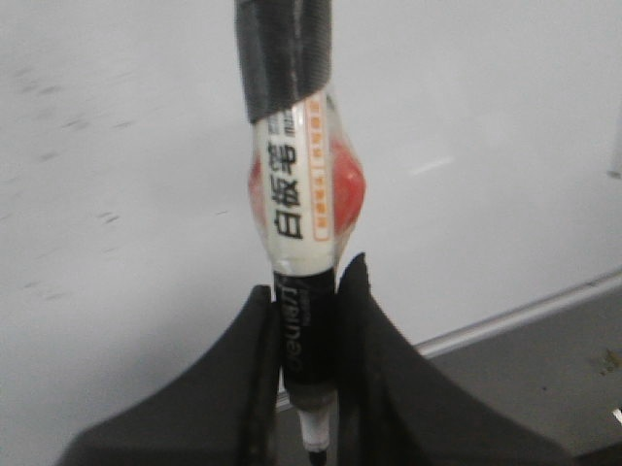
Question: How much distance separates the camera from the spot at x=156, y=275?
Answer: 26cm

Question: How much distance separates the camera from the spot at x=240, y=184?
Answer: 24cm

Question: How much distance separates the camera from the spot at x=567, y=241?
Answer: 30cm

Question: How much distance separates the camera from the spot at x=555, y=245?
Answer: 30cm

